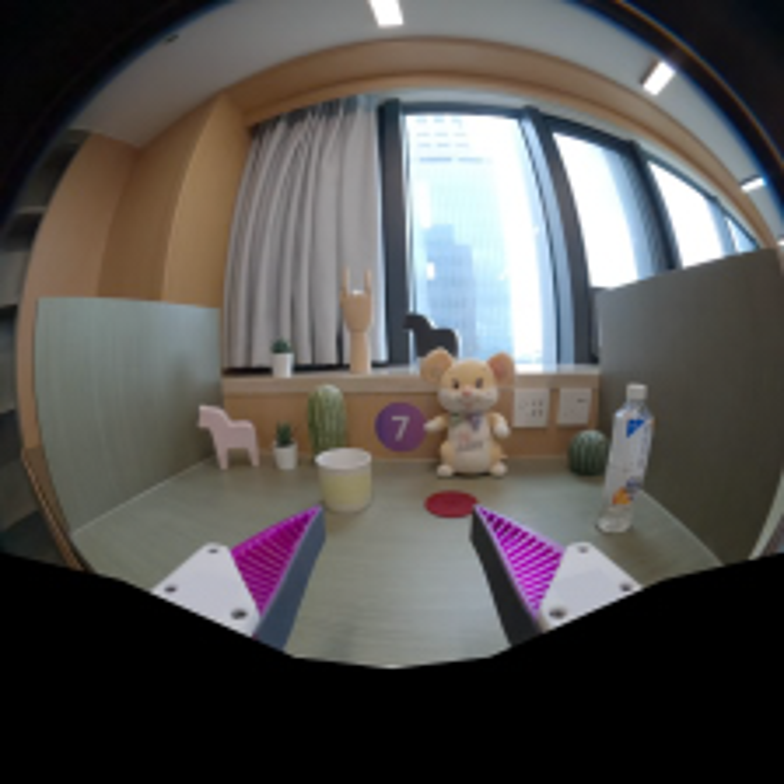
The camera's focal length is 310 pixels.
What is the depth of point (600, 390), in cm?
61.8
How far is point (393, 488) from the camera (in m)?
0.559
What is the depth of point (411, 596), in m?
0.274
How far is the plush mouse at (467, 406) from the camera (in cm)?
61.4
